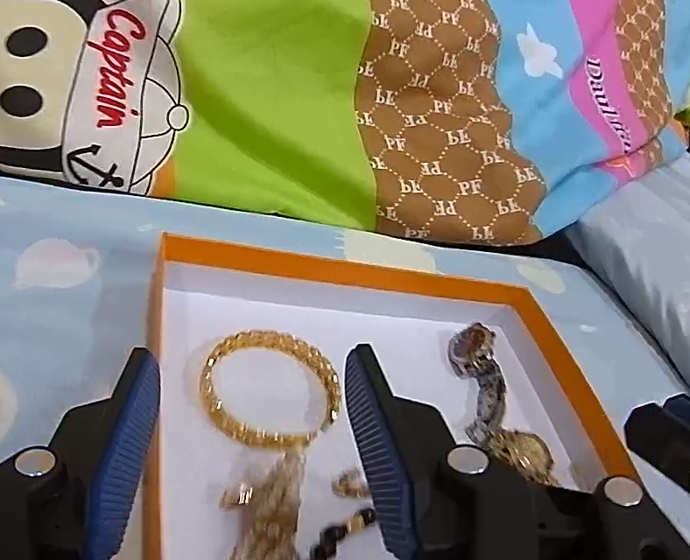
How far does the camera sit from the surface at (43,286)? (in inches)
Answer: 8.0
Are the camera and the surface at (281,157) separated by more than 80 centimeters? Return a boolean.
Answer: false
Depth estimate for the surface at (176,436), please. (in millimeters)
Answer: 182
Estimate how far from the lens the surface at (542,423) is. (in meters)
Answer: 0.266
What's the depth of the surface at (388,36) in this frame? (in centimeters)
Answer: 37.3
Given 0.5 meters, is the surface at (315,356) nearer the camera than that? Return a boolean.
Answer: true
